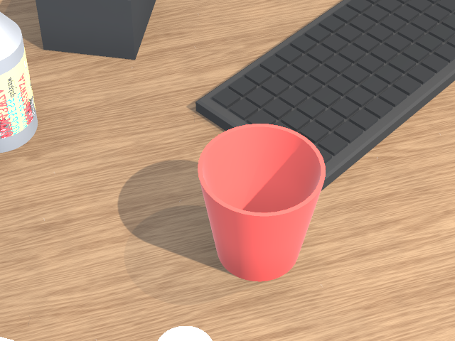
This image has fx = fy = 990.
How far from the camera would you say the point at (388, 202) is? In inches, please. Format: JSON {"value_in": 29.2}
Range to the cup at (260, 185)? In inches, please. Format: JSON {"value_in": 27.8}
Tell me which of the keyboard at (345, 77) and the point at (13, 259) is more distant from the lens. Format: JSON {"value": "keyboard at (345, 77)"}
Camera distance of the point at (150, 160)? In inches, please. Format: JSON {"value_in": 30.3}
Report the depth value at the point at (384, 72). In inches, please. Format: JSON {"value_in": 32.2}
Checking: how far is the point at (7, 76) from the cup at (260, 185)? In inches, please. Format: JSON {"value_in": 8.0}
